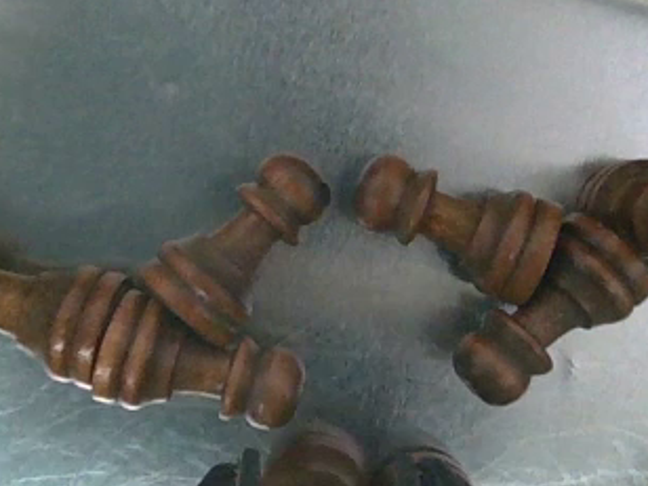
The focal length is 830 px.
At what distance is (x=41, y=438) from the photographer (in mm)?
125

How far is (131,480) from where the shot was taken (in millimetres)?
125

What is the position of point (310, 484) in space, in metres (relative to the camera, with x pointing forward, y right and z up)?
(0.101, -0.002, -0.030)

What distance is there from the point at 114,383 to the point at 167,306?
0.48 inches

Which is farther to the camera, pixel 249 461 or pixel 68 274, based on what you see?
pixel 68 274

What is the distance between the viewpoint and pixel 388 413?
0.125m

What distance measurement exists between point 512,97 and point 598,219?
2.2 cm

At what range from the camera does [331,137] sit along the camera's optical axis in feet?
0.403

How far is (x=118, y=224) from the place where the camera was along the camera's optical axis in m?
0.123

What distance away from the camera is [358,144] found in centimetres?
12.3

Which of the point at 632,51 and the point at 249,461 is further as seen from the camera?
the point at 632,51

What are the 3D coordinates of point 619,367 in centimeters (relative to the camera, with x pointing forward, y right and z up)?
(12.5, 4.4, -1.9)

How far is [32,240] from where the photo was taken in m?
0.123

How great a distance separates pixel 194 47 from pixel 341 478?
6.5cm

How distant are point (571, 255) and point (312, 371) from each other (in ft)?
0.136

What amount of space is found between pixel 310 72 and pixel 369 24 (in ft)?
0.037

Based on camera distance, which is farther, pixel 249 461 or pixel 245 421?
pixel 245 421

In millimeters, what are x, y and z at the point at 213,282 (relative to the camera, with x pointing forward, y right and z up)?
(110, -15, -5)

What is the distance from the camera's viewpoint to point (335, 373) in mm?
125

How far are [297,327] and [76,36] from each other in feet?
0.180

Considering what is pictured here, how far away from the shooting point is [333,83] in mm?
123
